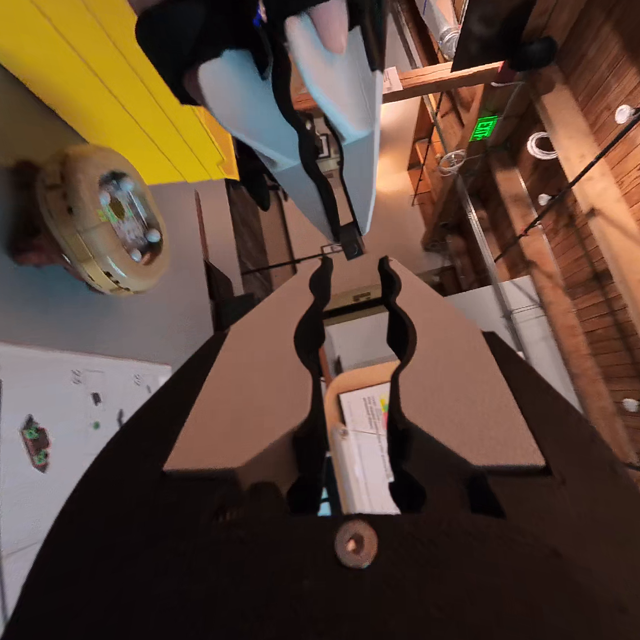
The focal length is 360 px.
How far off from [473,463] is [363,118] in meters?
0.127

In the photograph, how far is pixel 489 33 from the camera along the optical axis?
2.695 metres

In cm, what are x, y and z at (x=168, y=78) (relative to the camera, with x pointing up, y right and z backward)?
(8.5, -5.1, -12.7)

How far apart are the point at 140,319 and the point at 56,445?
5.33 inches

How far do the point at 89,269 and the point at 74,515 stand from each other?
0.201 meters

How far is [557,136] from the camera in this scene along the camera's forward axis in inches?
117.14

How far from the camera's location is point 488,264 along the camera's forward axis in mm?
4488

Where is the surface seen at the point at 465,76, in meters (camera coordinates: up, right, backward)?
(2.325, 1.402, -3.129)

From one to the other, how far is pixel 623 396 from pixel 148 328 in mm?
4600

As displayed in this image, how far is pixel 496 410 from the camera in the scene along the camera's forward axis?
0.234 ft

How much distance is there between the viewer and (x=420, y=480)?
7.4 centimetres

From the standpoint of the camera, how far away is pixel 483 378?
78mm

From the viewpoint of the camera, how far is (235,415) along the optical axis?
77mm

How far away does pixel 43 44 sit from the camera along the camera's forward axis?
0.770 feet

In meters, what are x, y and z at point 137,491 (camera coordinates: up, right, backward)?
(-0.028, -0.029, -0.067)

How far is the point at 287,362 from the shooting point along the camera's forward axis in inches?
3.48

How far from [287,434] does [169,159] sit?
1.162 ft

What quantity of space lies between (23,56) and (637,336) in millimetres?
4238
